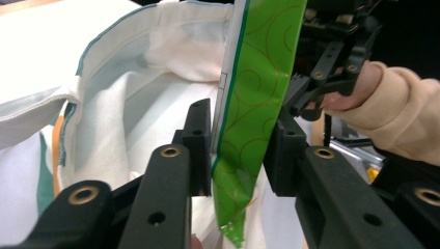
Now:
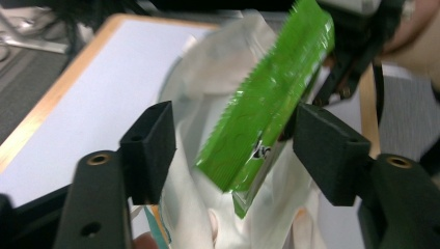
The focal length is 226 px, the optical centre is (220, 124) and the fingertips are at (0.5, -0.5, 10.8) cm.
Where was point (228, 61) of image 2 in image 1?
[201, 47]
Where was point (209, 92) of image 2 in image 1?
[171, 70]
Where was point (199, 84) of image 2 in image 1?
[165, 55]
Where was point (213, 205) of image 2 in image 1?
[136, 170]
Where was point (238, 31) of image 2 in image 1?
[218, 20]
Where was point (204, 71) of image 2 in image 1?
[174, 44]
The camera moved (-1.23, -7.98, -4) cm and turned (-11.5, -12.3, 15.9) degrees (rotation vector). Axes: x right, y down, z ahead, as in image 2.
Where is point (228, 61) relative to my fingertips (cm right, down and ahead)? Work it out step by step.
Match in image 1: (201, 47)
Lens distortion: small
Corrected for the turn = (201, 47) rotated by (11.5, 12.3, -15.9) degrees = (221, -5)
Parallax in y = -5 - 61 = -66 px
Pixels from centre = -5 - 124 = -129 px
Depth = (focal length * move down - pixels from centre * move ahead) / parallax = (226 * (-7.98) - (-129) * (-4)) / (-66) = (-1803.48 - 516) / (-66) = -2319.48 / (-66) = 35.1 cm
Right of the camera ≈ 1.4 cm
Down from the camera ≈ -9.8 cm
From the fingertips = (right, down, depth) - fingertips = (1.4, -9.8, 35.1) - (0.5, -0.5, 10.8) = (0.9, -9.3, 24.3) cm
Between the fingers? no
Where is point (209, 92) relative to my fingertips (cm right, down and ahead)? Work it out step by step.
Match in image 1: (171, 70)
Lens distortion: small
Corrected for the turn = (171, 70) rotated by (11.5, 12.3, -15.9) degrees = (199, 32)
Parallax in y = 32 - 92 = -60 px
Pixels from centre = 32 - 124 = -92 px
Depth = (focal length * move down - pixels from centre * move ahead) / parallax = (226 * (-7.98) - (-92) * (-4)) / (-60) = (-1803.48 - 368) / (-60) = -2171.48 / (-60) = 36.2 cm
Right of the camera = (x - centre x) * depth / focal length = (209 - 220) * 36.2 / 226 = -1.8 cm
Down from the camera = (y - centre y) * depth / focal length = (92 - 124) * 36.2 / 226 = -5.1 cm
From the fingertips = (right, down, depth) - fingertips = (-1.8, -5.1, 36.2) - (0.5, -0.5, 10.8) = (-2.3, -4.6, 25.4) cm
Between the fingers? no
